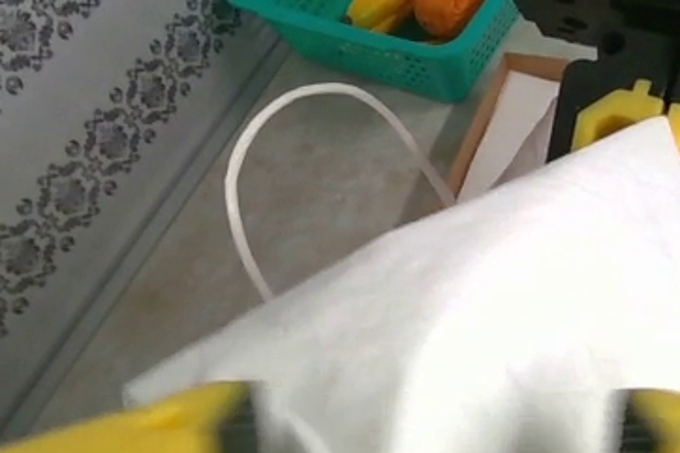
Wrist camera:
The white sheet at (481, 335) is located 13 millimeters from the end effector's fingertips.
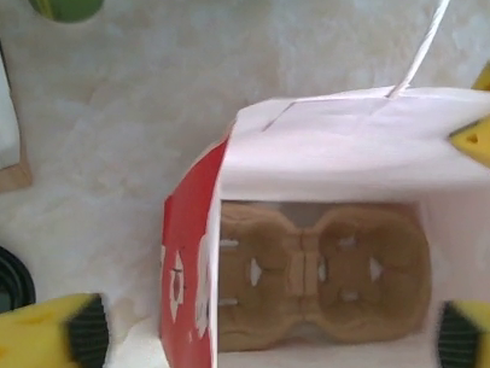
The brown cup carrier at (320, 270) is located 301 millimeters from the end effector's fingertips.
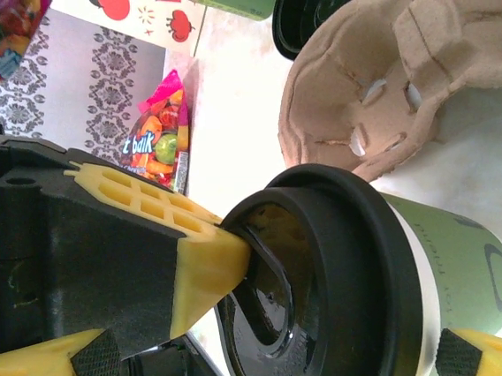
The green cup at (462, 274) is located 69 millimeters from the end effector's fingertips.
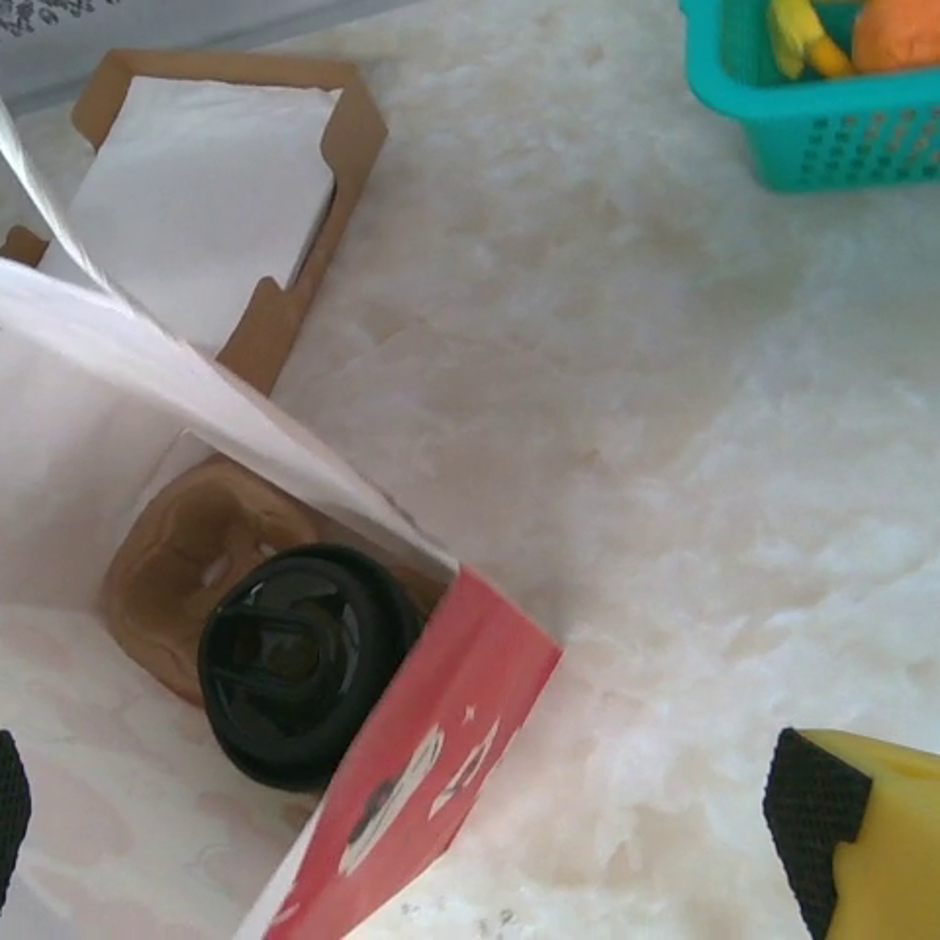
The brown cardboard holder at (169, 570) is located 321 millimeters from the end effector's fingertips.
